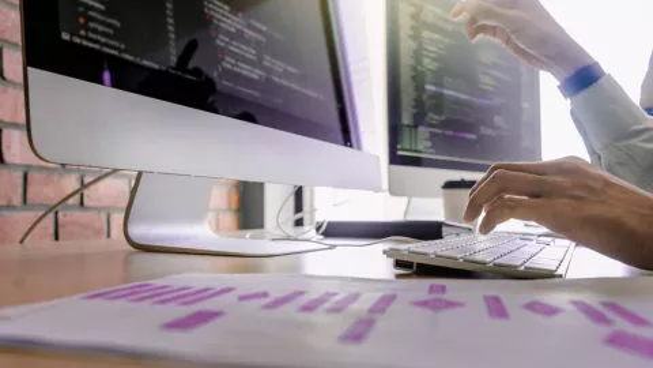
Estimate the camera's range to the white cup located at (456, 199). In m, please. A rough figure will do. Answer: It's roughly 1.44 m from the lens.
